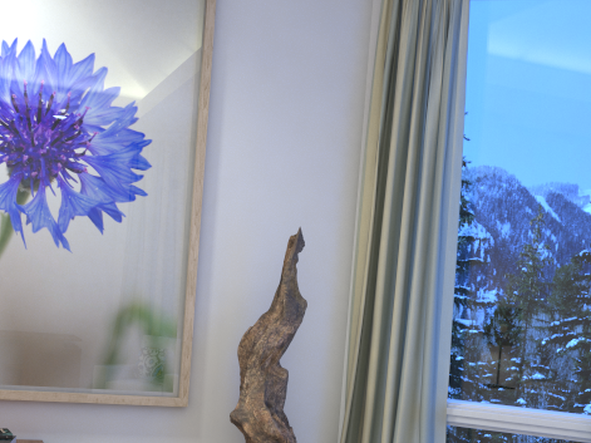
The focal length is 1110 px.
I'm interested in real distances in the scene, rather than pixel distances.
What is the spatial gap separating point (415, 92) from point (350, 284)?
73 cm

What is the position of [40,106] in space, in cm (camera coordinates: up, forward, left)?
(37, 384, 82)

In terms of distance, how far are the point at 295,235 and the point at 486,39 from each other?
3.25 feet

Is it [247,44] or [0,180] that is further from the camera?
[247,44]

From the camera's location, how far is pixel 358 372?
4070 mm

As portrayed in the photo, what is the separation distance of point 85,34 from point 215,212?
0.71m

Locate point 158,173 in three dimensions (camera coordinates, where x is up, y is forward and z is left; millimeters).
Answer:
(156, 3941, 462)

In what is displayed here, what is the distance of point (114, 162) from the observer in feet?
12.8

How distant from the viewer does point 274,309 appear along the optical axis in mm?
3860

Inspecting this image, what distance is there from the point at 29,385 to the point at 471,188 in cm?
168

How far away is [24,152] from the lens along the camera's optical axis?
3.82 meters

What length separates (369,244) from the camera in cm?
402

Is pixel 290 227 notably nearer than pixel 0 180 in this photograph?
No

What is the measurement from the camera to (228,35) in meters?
4.04

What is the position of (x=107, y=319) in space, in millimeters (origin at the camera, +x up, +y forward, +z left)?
(-337, 3871, 638)

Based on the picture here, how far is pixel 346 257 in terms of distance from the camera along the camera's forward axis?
4126 mm

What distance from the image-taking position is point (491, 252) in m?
3.97

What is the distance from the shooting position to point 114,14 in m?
3.92

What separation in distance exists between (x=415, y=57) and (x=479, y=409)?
4.18 ft

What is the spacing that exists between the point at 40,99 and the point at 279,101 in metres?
0.81
